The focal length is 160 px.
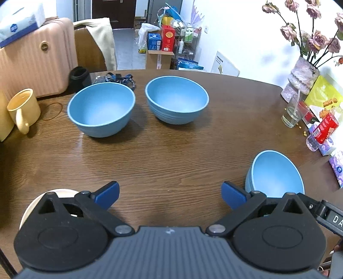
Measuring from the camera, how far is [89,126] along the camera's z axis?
262mm

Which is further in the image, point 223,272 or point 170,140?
point 170,140

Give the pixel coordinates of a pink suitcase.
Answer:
(32,58)

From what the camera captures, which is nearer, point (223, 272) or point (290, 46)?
point (223, 272)

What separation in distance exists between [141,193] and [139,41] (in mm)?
2211

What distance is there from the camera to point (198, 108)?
1.295 feet

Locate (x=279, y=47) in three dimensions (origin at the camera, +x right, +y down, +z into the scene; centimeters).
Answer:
(65.4, -58.0, 67.7)

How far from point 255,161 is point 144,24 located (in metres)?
2.192

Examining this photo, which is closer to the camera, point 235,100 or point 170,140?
point 170,140

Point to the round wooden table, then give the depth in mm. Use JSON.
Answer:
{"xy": [171, 159], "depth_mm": 334}

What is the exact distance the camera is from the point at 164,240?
53 mm

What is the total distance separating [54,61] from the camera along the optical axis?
0.309m

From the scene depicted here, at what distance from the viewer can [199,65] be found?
1807mm

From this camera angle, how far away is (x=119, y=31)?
3.364m

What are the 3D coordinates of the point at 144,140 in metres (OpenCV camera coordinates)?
(-0.060, -0.005, 0.353)

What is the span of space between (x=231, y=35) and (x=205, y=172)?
4.414ft

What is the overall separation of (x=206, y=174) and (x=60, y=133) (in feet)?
1.175

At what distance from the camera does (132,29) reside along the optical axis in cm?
350.4

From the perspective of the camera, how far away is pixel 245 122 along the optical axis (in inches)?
17.74

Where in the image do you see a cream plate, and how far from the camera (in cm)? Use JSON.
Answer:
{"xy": [65, 193], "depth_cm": 22.0}

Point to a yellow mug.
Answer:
(23,109)
